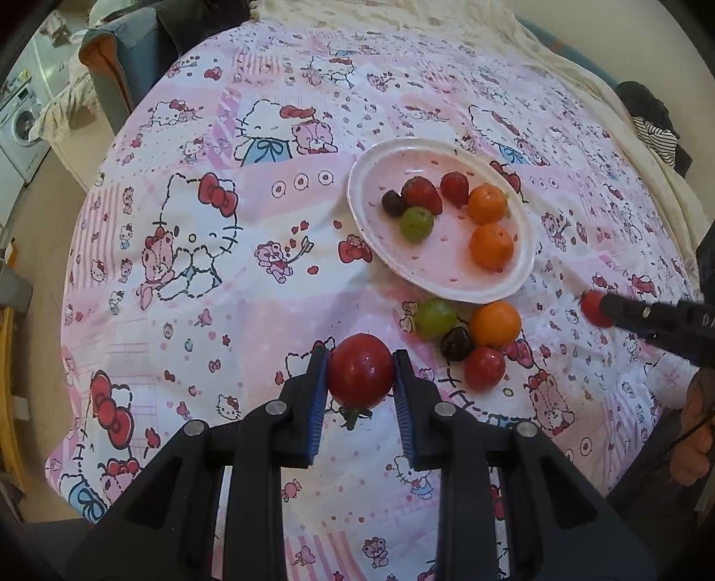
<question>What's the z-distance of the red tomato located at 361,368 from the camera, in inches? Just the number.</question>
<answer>4.1</answer>
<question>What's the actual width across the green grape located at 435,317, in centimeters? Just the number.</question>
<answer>3.1</answer>
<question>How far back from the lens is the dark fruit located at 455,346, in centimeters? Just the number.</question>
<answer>19.2</answer>
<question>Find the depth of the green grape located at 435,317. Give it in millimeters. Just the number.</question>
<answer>195</answer>
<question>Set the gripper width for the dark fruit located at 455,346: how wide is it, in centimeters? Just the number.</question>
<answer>2.6</answer>
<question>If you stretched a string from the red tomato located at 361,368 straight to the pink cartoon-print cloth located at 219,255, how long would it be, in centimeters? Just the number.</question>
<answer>16.4</answer>
